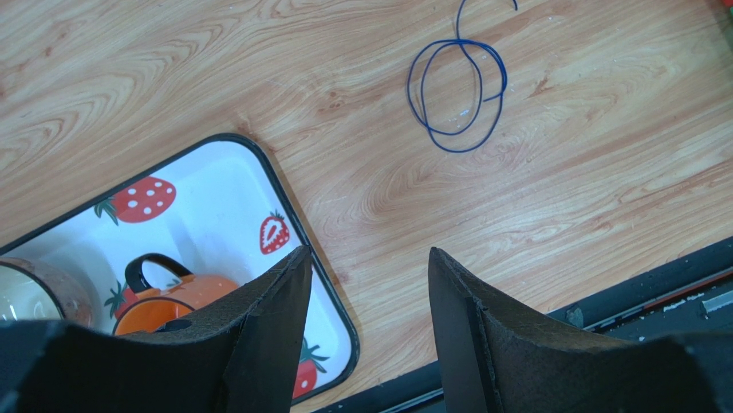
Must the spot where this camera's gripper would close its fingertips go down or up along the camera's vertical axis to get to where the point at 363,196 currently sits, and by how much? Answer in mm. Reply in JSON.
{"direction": "up", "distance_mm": 32}

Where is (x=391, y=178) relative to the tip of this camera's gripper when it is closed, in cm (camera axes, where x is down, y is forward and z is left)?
(-5.0, 21.0, -2.0)

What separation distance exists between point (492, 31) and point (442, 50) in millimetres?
48

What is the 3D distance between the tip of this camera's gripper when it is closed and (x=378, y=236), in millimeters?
215

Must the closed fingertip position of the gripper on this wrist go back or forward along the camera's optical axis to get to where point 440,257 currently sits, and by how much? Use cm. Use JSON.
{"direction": "back", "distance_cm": 1.8}

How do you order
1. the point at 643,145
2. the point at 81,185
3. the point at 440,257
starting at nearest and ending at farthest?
the point at 440,257
the point at 643,145
the point at 81,185

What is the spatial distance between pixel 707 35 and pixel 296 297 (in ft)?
1.435

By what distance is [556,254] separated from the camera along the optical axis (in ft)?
1.176

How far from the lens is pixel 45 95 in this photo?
366 mm

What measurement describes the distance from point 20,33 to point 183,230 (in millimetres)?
249

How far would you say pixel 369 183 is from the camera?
36.0 cm

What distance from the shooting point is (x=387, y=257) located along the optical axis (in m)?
0.365

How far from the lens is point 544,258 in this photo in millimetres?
359

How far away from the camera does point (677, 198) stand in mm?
349

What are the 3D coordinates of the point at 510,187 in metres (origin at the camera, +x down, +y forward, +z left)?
(-0.021, 0.355, -0.133)

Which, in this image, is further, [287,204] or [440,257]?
[287,204]

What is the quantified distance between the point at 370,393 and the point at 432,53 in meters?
0.341

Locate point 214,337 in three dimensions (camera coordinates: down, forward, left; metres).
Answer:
(0.021, 0.061, 0.026)

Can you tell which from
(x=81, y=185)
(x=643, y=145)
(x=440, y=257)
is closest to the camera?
(x=440, y=257)

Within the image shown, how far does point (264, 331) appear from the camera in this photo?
83mm

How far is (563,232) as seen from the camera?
14.03 inches

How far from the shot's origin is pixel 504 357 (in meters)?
0.065

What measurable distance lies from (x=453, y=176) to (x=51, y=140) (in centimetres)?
40.2

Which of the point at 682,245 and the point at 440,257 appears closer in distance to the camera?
the point at 440,257

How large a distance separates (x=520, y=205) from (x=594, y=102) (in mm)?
117

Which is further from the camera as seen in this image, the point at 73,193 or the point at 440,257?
the point at 73,193

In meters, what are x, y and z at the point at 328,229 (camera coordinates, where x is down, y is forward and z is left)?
(0.019, 0.366, 0.042)
